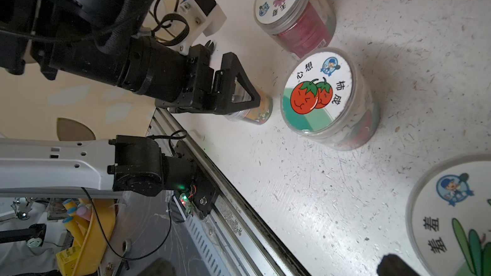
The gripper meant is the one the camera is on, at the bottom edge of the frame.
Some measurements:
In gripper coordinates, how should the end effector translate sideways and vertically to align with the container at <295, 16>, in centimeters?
2.5 cm to the right and 10.9 cm up

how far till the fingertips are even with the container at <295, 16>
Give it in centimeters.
22.6 cm

